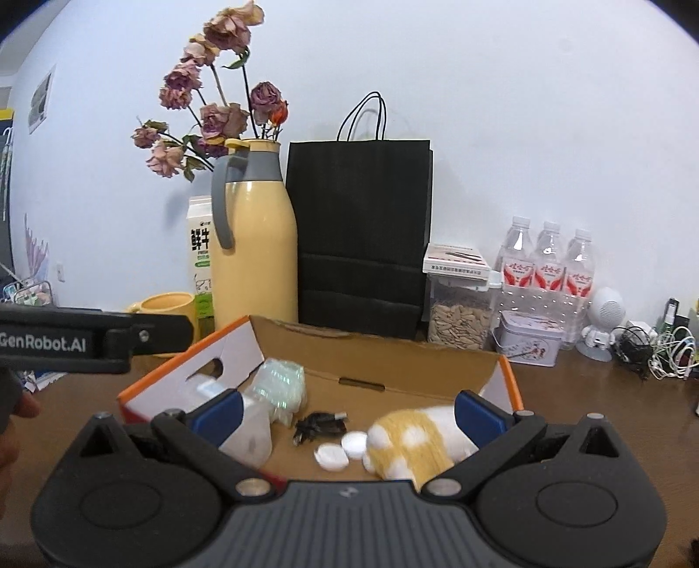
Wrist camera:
**Please determine whether the spot at 311,396 is closer to the camera than the spot at 316,122. Write 1 for yes and 0 for no.**
1

**The spot at 352,230 closer than the spot at 109,494? Write 1 for yes and 0 for no.**
0

**In the actual world, the spot at 311,396 is how far from the spot at 515,119, in millimeters? No need to be exact.**
580mm

**Tell me the distance from the camera to the spot at 527,304. Measure in millimeters. No need to be exact.**
517mm

**What's the distance between the spot at 352,230 and the spot at 109,494, in millimeters? No need to be exact.**
512mm

**Distance, the spot at 527,304 to the spot at 262,265, in millimeters? No need to be exact.**
448mm

**Compute the depth of the spot at 515,119 in camera coordinates. Measure in millimeters. No need to be exact.**
460mm

